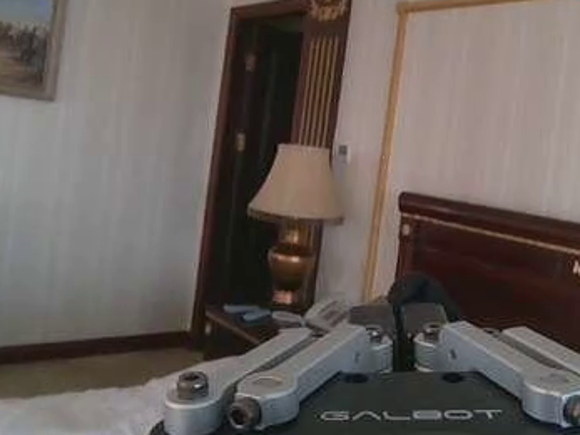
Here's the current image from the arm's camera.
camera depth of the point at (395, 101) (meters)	2.71
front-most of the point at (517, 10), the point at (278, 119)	point at (517, 10)
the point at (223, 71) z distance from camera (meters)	3.92
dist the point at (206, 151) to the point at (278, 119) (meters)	0.50
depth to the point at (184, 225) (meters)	3.97
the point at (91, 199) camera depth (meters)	3.64
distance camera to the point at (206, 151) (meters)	3.97
